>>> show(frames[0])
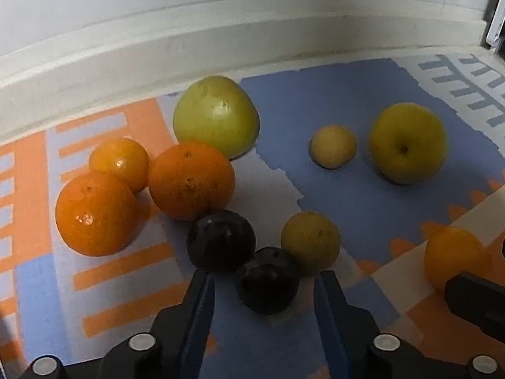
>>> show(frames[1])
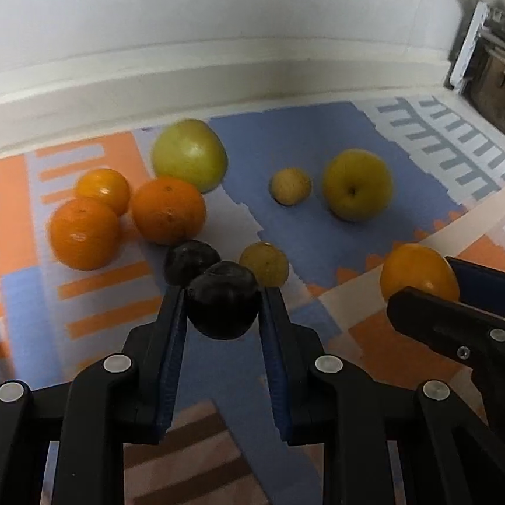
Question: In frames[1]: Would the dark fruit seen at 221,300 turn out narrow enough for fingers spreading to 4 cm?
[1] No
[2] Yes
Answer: 2

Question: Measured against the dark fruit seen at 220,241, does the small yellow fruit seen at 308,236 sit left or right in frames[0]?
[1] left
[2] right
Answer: 2

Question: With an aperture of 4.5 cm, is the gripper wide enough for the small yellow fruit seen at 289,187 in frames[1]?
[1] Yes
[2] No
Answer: 1

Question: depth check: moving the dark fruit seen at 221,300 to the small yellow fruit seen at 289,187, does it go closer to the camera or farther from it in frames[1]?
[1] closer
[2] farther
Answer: 2

